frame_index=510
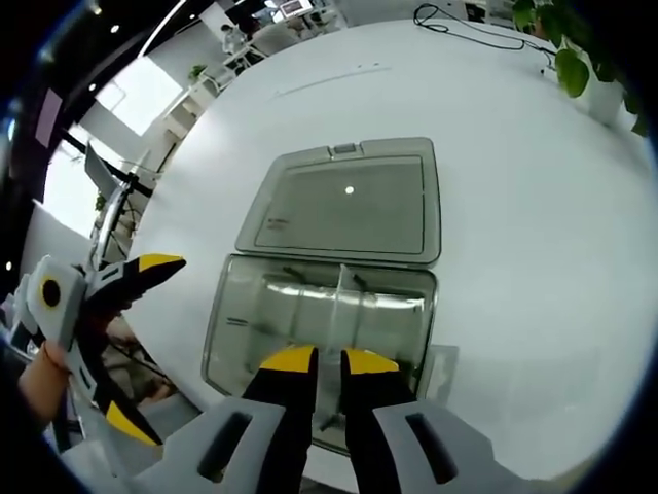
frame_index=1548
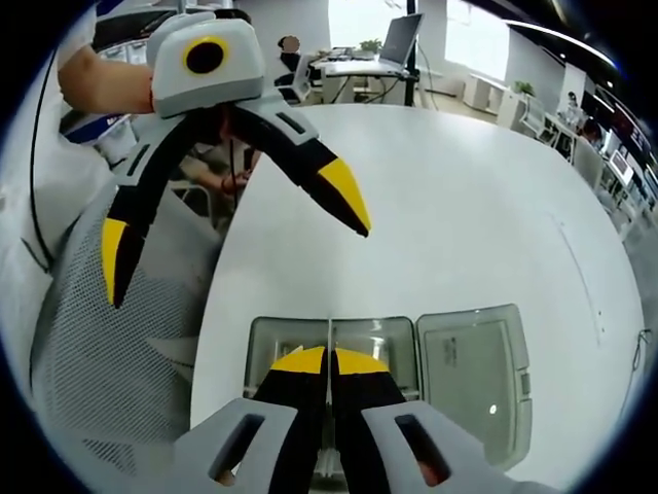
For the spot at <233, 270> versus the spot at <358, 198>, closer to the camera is the spot at <358, 198>.
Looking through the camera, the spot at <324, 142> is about 38.3 cm away.
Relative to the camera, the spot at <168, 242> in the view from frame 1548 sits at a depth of 19.0 cm.
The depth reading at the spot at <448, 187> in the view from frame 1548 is 29.0 cm.
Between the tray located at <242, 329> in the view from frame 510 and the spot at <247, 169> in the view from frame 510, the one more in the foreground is the tray located at <242, 329> in the view from frame 510.
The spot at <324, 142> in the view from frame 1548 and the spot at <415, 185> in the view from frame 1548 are 20.0 cm apart.
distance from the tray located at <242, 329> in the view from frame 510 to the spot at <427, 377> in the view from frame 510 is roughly 16.0 cm
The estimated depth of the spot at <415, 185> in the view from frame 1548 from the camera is 29.3 cm.
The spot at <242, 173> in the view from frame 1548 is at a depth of 67.6 cm.
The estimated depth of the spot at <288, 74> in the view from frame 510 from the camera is 43.1 cm.
